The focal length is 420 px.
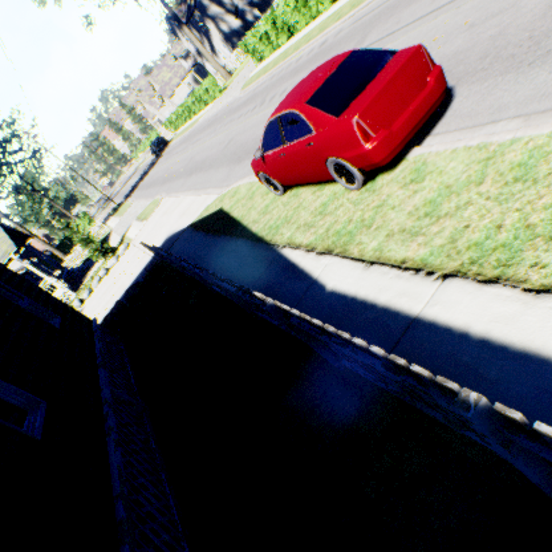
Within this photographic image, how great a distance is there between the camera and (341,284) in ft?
18.9

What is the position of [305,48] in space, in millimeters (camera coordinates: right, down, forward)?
(1474, -10761, 21332)

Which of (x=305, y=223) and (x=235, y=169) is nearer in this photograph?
(x=305, y=223)

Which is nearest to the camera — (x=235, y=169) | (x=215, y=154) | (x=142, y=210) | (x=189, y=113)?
(x=235, y=169)

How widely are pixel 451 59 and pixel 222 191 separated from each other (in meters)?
8.90

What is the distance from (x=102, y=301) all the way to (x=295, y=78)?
12.8m

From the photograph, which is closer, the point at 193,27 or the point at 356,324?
the point at 356,324

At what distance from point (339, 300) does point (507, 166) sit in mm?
2452

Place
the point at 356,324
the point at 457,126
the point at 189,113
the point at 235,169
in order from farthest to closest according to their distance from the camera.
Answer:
1. the point at 189,113
2. the point at 235,169
3. the point at 457,126
4. the point at 356,324

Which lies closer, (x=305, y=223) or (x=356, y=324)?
(x=356, y=324)

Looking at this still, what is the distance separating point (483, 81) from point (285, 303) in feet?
14.8

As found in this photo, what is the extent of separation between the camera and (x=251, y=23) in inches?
2087

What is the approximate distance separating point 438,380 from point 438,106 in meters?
5.60

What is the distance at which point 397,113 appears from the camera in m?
6.25

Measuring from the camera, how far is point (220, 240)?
37.2 ft

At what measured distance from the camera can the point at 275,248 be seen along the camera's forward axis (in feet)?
27.1

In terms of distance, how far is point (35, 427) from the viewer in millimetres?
4852

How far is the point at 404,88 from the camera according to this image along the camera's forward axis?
20.5 ft

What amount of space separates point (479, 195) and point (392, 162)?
7.64ft

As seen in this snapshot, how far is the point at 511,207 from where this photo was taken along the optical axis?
4345 mm

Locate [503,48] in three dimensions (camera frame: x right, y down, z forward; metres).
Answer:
(3.55, -3.50, 6.86)

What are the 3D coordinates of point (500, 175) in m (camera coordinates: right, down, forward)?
(2.51, -1.10, 4.78)

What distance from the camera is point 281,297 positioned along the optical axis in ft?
22.2
